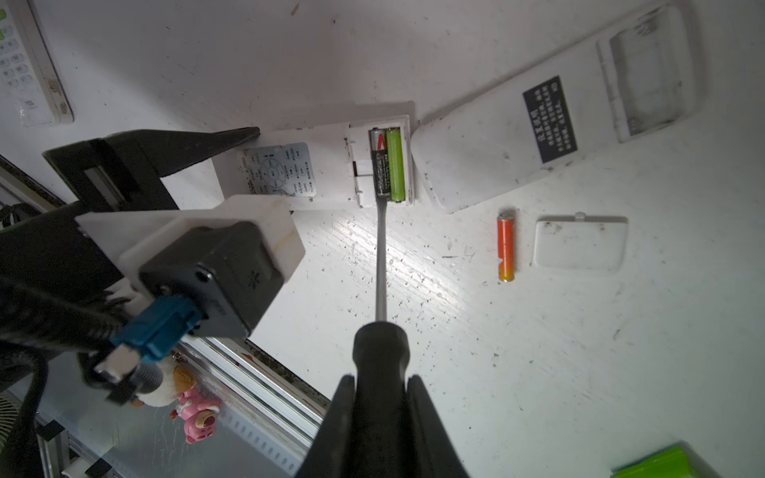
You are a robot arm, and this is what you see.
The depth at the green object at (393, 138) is 16.7 cm.
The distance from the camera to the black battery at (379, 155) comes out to 17.1 cm.
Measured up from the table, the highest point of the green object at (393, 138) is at 1.6 cm.
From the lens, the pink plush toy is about 32.8 cm away.
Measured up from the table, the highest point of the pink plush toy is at 3.8 cm.
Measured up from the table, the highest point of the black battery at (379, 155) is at 1.7 cm.
